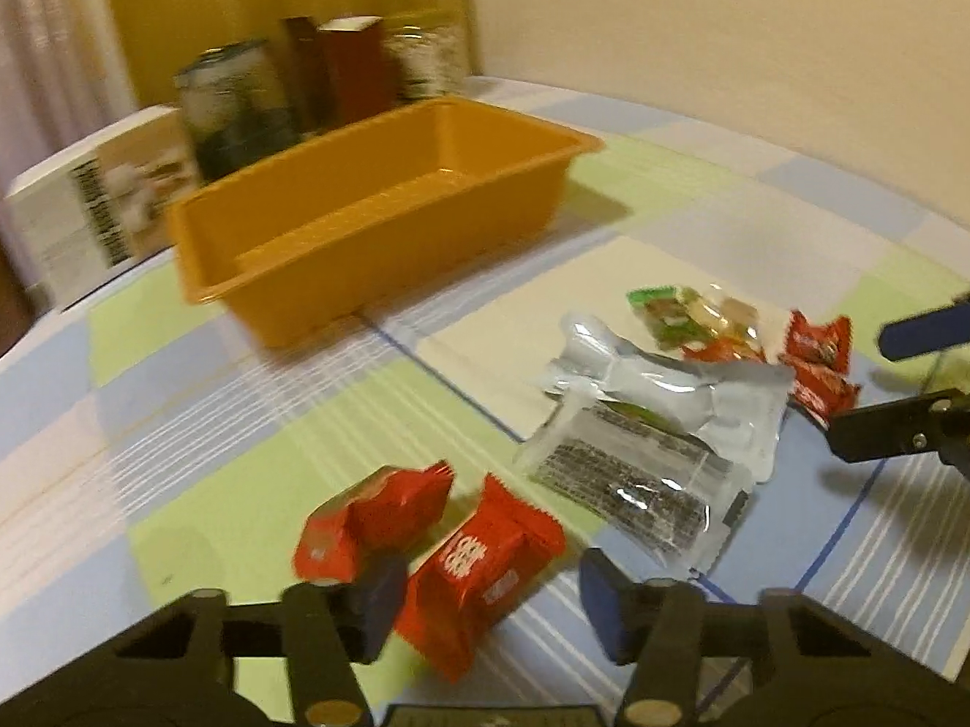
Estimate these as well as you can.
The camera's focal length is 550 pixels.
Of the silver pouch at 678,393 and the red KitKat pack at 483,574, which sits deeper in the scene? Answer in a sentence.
It's the silver pouch.
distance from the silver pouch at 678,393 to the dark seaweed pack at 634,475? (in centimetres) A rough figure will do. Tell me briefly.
About 5cm, straight-line.
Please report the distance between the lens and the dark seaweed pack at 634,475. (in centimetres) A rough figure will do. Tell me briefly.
20cm or so.
